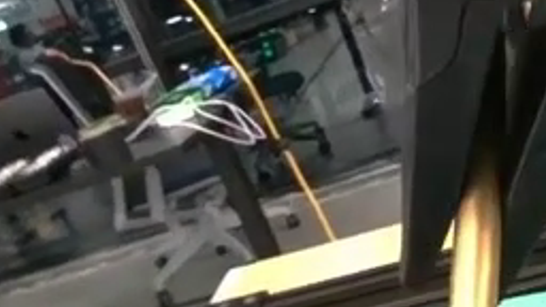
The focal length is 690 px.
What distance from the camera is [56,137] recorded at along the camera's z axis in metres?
2.098

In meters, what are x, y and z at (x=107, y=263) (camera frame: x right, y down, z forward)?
(-0.779, 0.538, 3.490)

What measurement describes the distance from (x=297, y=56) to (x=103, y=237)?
1.300 m

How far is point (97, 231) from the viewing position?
3.563m

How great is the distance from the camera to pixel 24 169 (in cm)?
186.8

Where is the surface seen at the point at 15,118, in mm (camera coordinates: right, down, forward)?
(-709, -92, 2125)

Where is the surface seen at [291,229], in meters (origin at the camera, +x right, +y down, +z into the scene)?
(0.084, 0.320, 2.920)

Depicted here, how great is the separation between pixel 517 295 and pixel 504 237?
288mm

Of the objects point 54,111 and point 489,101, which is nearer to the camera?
point 489,101

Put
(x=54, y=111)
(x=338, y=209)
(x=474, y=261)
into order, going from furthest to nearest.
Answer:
(x=338, y=209) > (x=54, y=111) > (x=474, y=261)

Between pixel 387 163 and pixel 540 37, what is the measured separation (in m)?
3.295

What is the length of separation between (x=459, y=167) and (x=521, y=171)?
1.1cm

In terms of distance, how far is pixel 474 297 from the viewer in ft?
0.327

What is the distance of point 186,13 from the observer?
130.83 inches

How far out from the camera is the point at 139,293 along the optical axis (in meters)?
2.982

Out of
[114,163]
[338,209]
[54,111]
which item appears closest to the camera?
[114,163]

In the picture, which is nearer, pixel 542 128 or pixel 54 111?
pixel 542 128

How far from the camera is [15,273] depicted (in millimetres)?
3715

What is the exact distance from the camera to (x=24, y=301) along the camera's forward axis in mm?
3470

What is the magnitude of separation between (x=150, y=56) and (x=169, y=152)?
150.9 centimetres

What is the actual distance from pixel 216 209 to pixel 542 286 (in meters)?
2.510

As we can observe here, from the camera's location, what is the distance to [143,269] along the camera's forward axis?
3237 mm

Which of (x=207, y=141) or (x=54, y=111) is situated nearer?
(x=207, y=141)
